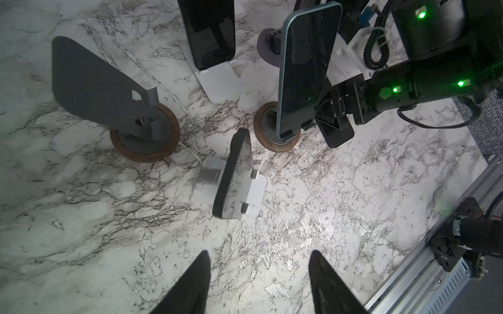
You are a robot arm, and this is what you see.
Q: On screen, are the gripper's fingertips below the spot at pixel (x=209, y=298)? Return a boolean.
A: False.
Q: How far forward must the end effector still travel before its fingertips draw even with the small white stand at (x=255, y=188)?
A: About 18.7 cm.
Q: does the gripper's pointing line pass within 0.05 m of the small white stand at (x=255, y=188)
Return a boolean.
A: false
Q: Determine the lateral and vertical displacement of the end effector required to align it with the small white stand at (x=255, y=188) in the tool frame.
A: Left 0.2 cm; down 8.4 cm.
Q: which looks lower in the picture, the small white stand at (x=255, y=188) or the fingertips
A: The fingertips.
